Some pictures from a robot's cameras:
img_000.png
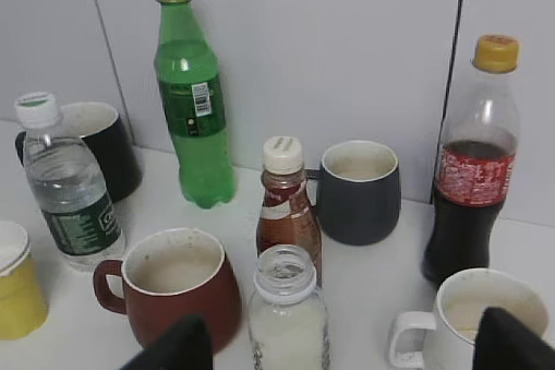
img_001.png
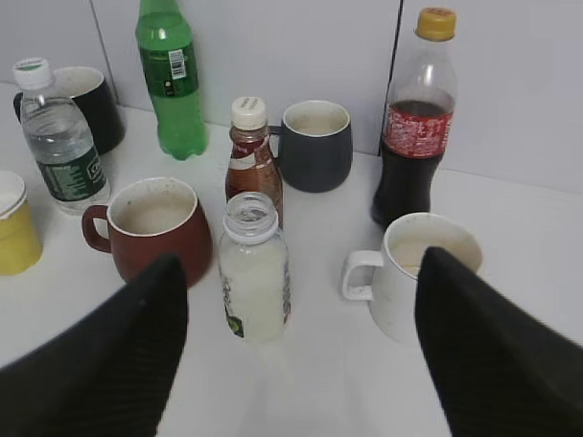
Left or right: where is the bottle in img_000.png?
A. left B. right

A

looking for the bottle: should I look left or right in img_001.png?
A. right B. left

B

